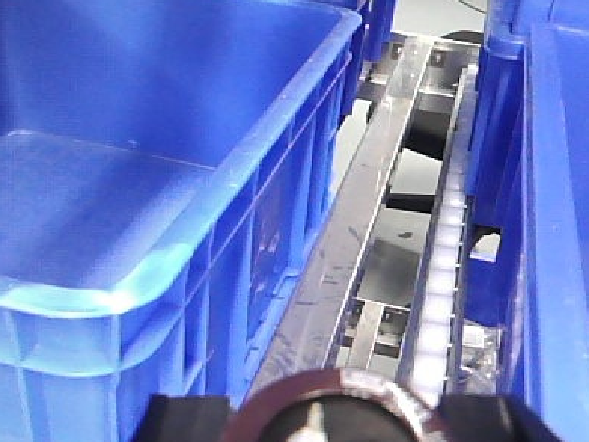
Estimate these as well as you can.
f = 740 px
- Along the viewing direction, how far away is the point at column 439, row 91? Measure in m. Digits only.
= 1.175
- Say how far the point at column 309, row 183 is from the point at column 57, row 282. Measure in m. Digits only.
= 0.188
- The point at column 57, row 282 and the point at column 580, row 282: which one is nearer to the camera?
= point at column 580, row 282
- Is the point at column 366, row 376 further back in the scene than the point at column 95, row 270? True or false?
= false
